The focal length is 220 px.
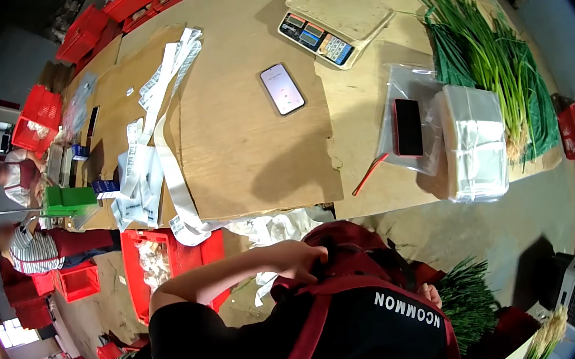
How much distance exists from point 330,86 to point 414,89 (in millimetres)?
254

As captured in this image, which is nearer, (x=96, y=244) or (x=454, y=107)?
(x=454, y=107)

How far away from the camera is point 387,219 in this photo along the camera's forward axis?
1.357m

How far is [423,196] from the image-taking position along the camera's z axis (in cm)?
53.6

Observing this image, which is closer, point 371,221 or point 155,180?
point 155,180

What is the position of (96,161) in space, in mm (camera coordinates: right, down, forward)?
(-940, -92, 774)

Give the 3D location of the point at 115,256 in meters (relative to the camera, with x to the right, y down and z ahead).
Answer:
(-1.934, 0.859, 1.808)

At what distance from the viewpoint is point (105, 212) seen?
2.449 feet

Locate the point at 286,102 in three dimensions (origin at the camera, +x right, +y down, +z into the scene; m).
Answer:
(-0.004, -0.214, 0.588)

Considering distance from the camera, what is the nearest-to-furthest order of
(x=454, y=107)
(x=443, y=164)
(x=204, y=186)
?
(x=454, y=107) → (x=443, y=164) → (x=204, y=186)

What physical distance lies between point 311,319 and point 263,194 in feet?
1.460

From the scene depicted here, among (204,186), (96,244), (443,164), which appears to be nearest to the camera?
(443,164)

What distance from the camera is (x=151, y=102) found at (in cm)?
69.8

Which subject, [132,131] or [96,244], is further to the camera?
[96,244]

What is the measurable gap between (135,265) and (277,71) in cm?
129.8

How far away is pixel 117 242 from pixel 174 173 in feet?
3.797

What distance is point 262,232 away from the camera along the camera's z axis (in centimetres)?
120.1

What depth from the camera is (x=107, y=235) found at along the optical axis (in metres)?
1.165

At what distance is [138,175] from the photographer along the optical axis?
690 mm

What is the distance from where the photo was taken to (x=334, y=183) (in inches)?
22.63

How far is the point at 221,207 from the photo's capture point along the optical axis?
2.092 feet

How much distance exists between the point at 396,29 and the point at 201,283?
87.0 cm

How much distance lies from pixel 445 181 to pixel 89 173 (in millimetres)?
1491
